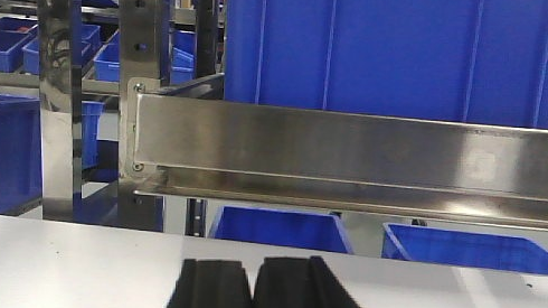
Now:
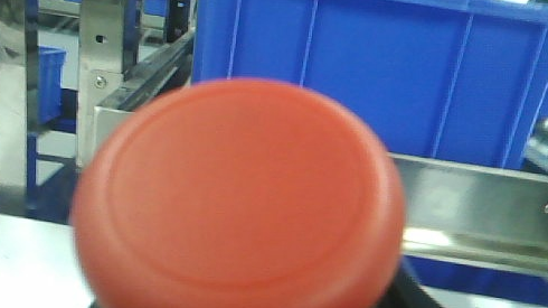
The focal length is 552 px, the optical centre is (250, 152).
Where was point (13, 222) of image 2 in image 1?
[62, 225]
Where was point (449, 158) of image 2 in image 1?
[481, 121]
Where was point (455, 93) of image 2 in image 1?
[479, 56]
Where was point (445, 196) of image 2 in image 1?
[481, 159]
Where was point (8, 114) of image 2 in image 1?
[56, 123]
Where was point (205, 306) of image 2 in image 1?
out of view
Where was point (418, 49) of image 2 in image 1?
[439, 17]
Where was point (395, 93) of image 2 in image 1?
[421, 61]
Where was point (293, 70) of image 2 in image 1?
[321, 46]
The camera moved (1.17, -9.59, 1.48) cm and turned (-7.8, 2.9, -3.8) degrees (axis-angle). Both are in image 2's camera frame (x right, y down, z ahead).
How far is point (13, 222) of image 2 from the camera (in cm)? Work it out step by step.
Same point in image 1: (62, 225)
Lens distortion: small
Corrected for the turn = (62, 225) rotated by (7.8, -2.9, 3.8) degrees = (30, 136)
Shift in y = 136 - 222 = -86 px
Pixels from centre = 136 - 152 = -16 px
Depth = (focal length * move down - pixels from centre * move ahead) / shift = (552 * (-9.59) - (-16) * 1.48) / (-86) = (-5293.68 - (-23.68)) / (-86) = -5270 / (-86) = 61.3 cm
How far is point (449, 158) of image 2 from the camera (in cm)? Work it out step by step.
Same point in image 1: (481, 121)
Lens distortion: small
Corrected for the turn = (481, 121) rotated by (7.8, -2.9, 3.8) degrees = (456, 61)
Shift in y = 61 - 158 = -97 px
Pixels from centre = 61 - 152 = -91 px
Depth = (focal length * move down - pixels from centre * move ahead) / shift = (552 * (-9.59) - (-91) * 1.48) / (-97) = (-5293.68 - (-134.68)) / (-97) = -5159 / (-97) = 53.2 cm
